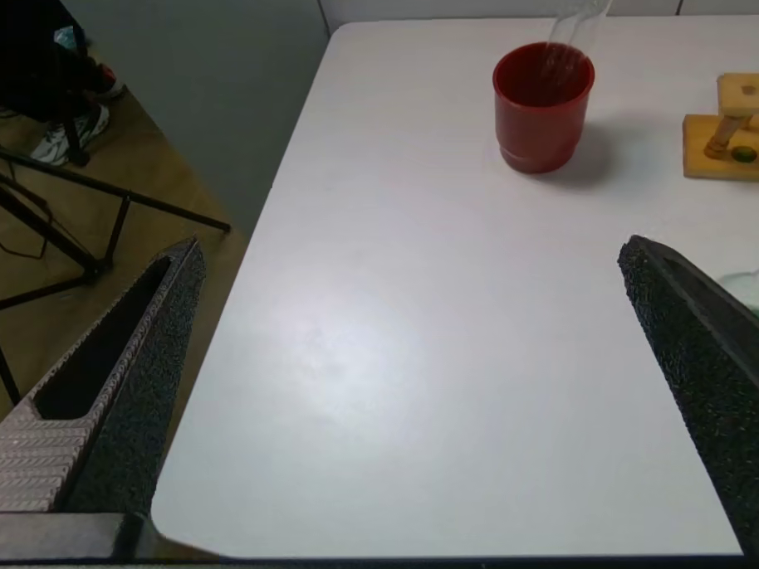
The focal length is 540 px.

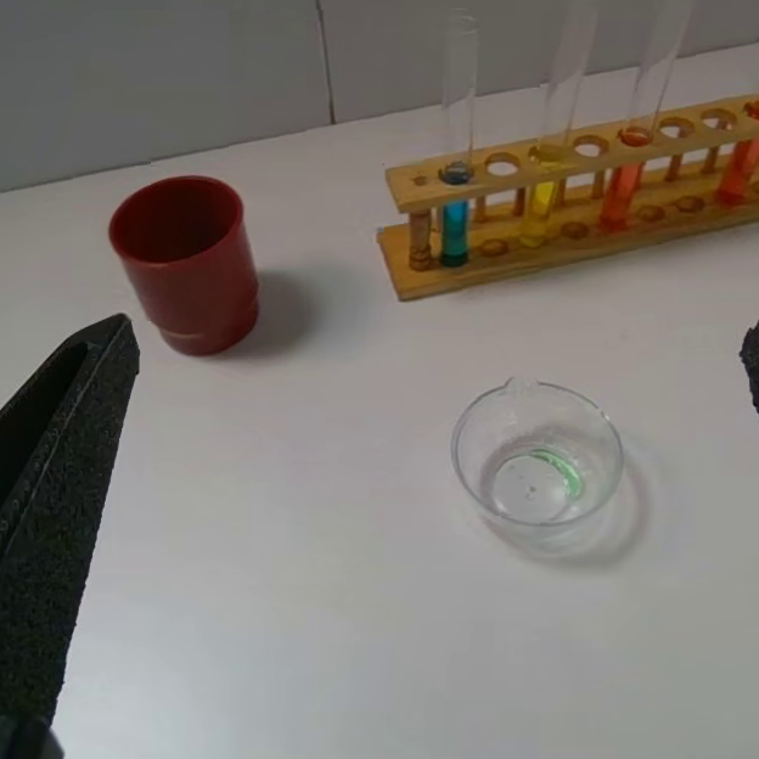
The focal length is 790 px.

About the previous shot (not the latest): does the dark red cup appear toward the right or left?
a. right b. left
a.

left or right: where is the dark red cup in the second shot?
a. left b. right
a.

